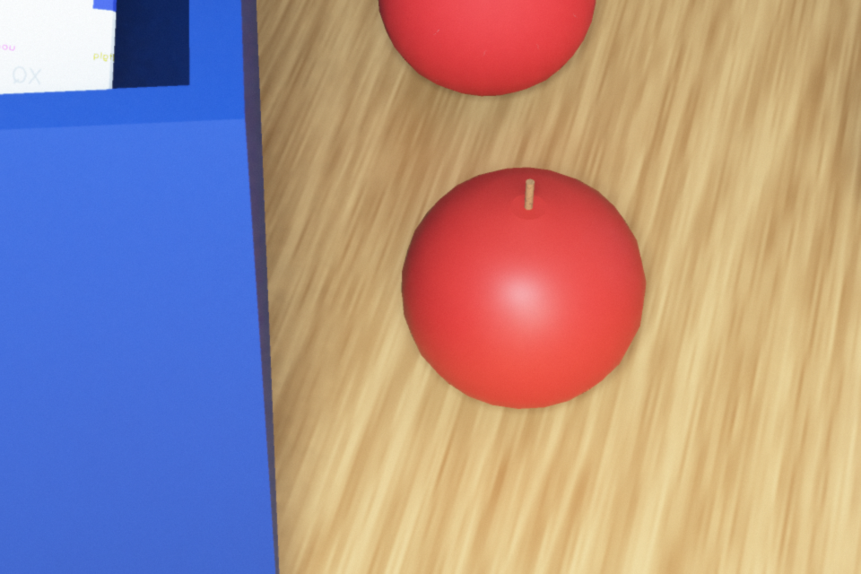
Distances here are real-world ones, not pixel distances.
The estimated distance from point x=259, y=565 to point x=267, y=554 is 5 mm.
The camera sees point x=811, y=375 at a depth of 667 mm.
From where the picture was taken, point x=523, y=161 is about 734 mm away.
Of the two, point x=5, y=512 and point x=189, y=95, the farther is point x=5, y=512.
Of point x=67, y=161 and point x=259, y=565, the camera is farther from point x=259, y=565.
